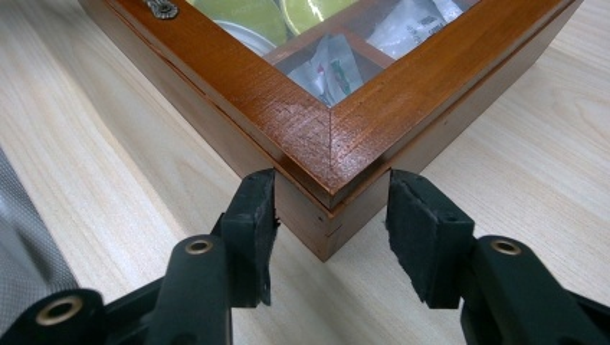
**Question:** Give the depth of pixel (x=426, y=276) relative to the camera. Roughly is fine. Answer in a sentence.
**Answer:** I'd say 75 millimetres.

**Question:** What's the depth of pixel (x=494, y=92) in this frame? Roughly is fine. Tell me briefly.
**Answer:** 159 millimetres, roughly.

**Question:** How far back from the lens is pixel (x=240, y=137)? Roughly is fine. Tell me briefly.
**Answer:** About 96 millimetres.

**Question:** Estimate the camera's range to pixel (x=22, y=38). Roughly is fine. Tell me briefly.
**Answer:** Approximately 220 millimetres.

